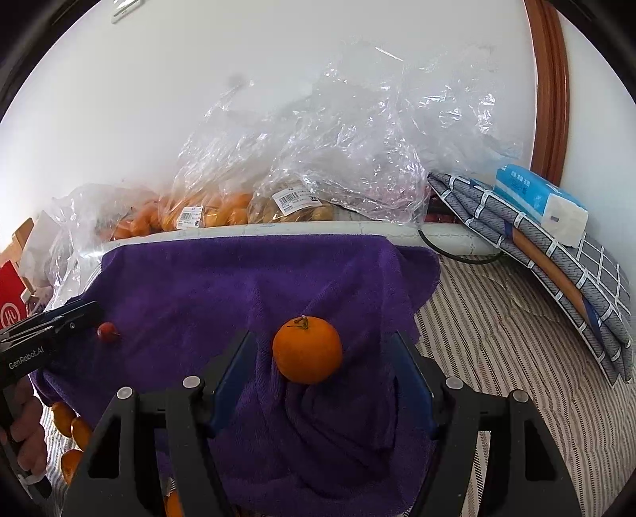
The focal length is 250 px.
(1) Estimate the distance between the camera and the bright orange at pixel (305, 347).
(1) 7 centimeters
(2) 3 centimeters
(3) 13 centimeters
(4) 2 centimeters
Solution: (3)
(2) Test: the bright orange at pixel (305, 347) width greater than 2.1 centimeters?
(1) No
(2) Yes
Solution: (2)
